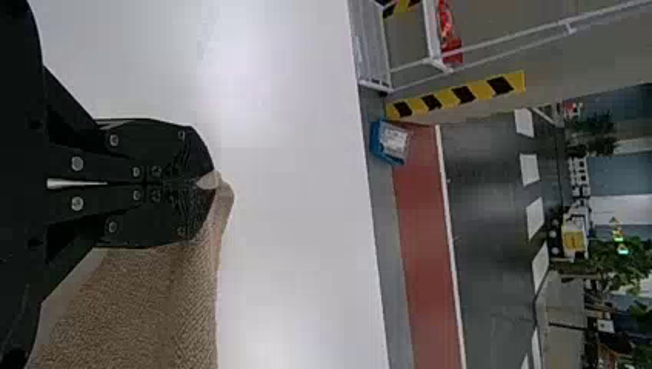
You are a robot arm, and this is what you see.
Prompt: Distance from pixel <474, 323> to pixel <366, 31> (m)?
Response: About 2.863m

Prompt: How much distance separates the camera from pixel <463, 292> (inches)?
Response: About 120.7in

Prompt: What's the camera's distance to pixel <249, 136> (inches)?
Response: About 13.1in

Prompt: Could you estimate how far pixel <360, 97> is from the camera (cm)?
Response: About 197.7cm

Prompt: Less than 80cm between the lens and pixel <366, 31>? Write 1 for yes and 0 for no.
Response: 0

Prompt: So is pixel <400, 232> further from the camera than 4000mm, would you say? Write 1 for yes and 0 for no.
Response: 0

